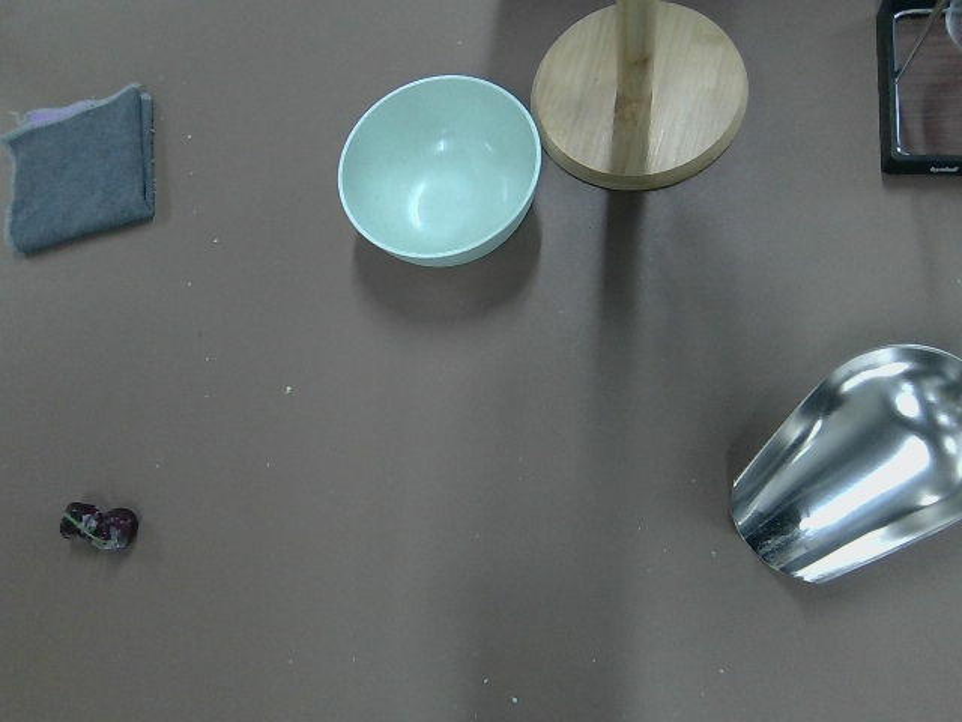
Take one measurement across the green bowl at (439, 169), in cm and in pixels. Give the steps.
Real span ≈ 12.9 cm
Opposite edges: (345, 145), (532, 192)
Apparent span = √((532 - 345)² + (192 - 145)²) = 193 px
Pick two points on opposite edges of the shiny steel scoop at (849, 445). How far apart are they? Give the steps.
Real span ≈ 9.6 cm
Opposite edges: (821, 383), (897, 550)
Apparent span = √((897 - 821)² + (550 - 383)²) = 183 px
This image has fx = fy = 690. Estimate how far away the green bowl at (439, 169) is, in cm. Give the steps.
Distance = focal length · real span / apparent span = 690 · 12.9 / 193 = 46.1 cm
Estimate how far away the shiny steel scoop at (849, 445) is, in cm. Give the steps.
Distance = focal length · real span / apparent span = 690 · 9.6 / 183 = 36.2 cm
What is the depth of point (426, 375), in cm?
47.1
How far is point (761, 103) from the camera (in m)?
0.48
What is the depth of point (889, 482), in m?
0.38
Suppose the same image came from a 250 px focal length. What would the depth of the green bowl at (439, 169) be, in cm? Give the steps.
Distance = focal length · real span / apparent span = 250 · 12.9 / 193 = 16.7 cm
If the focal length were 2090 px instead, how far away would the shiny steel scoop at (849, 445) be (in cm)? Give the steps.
Distance = focal length · real span / apparent span = 2090 · 9.6 / 183 = 109.6 cm
